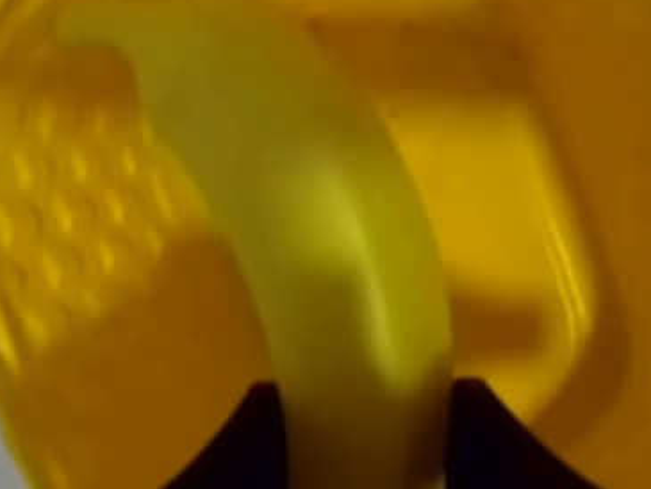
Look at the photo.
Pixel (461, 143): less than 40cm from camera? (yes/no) Yes
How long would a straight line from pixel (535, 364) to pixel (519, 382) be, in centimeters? 0.8cm
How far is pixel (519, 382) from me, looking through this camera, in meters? 0.228m
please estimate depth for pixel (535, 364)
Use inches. 8.9in
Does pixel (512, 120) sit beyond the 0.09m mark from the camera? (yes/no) Yes
